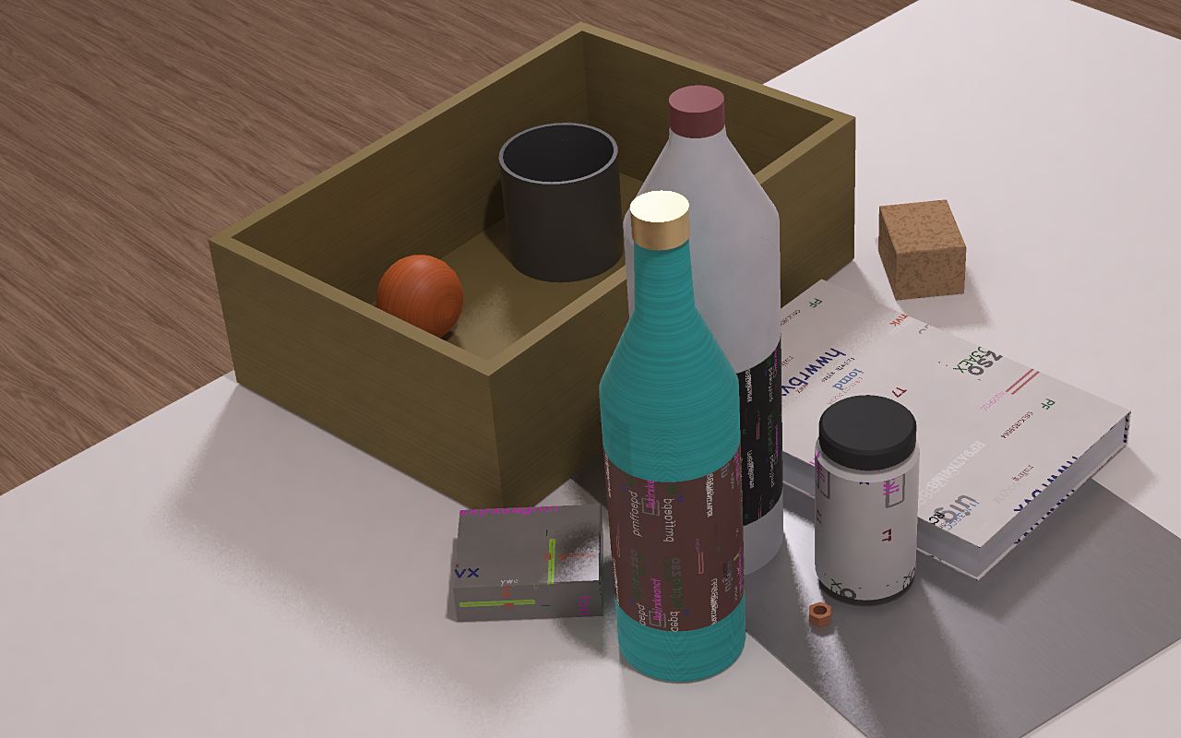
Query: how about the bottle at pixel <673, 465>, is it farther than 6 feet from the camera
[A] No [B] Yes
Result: [A]
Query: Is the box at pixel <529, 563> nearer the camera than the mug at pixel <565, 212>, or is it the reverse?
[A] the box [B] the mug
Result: [A]
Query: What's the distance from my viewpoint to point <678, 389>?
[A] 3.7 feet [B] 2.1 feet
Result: [A]
